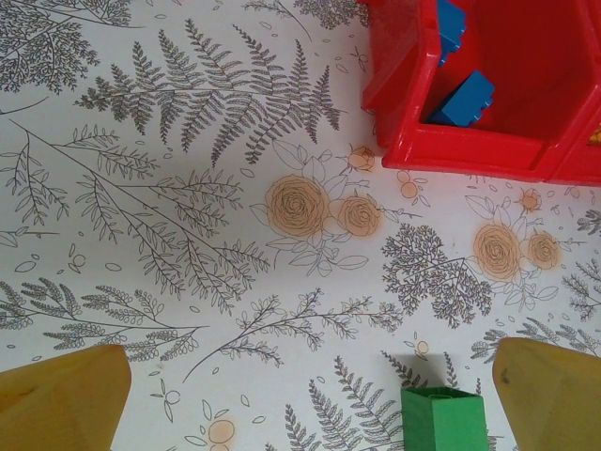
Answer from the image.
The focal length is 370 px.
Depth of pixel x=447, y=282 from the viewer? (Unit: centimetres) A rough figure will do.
approx. 24 cm
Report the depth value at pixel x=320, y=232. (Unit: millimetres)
approx. 226 mm
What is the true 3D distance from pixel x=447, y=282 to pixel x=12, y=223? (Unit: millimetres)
approx. 252 mm
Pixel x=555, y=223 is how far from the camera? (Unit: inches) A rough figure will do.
approx. 11 in
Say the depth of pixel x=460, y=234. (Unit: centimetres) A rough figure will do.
approx. 25 cm
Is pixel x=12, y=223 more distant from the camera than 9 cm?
yep
